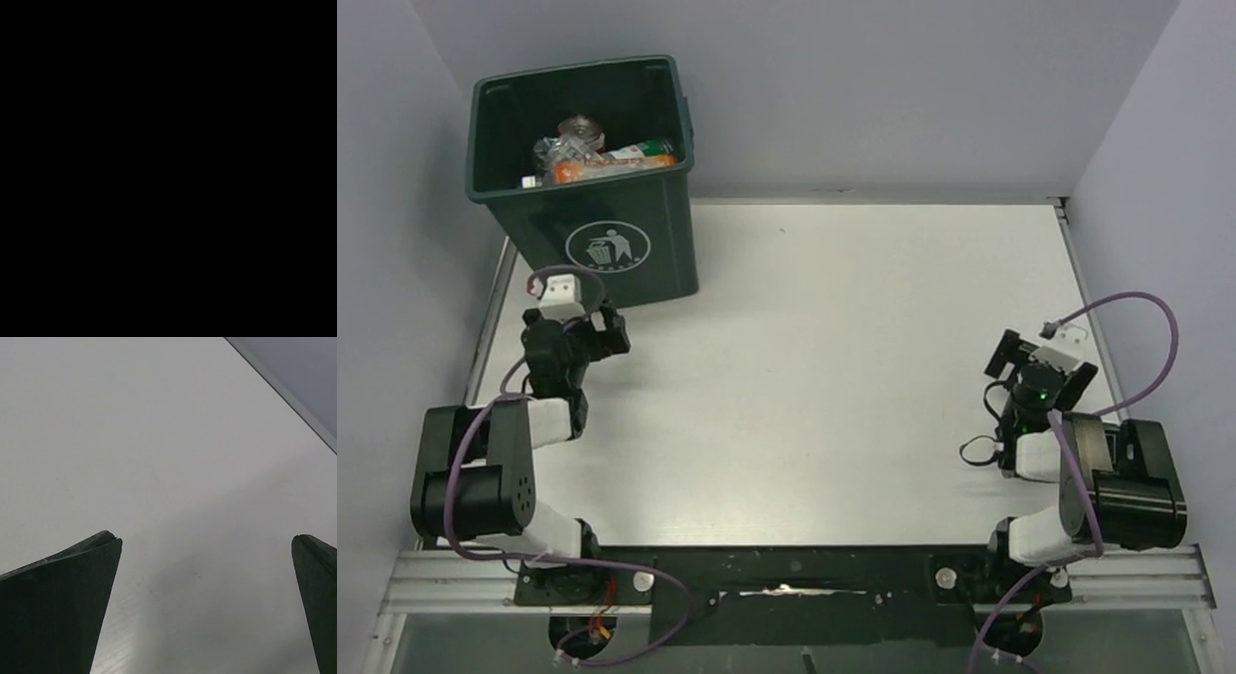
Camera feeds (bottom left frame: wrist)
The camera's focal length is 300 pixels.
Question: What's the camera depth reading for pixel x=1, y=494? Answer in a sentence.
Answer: From where the picture was taken, pixel x=1, y=494 is about 0.262 metres away.

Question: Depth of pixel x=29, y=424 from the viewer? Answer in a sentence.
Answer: Along the camera's viewing axis, pixel x=29, y=424 is 0.298 metres out.

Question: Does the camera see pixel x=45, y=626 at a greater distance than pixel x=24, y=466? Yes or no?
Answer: no

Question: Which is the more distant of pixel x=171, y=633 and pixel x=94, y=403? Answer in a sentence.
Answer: Of pixel x=171, y=633 and pixel x=94, y=403, the camera is farther from pixel x=94, y=403.

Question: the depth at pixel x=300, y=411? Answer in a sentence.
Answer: Pixel x=300, y=411 appears at a camera distance of 0.289 metres.

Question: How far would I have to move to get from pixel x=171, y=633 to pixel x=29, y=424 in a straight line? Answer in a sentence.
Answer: distance from pixel x=171, y=633 to pixel x=29, y=424 is roughly 0.229 metres

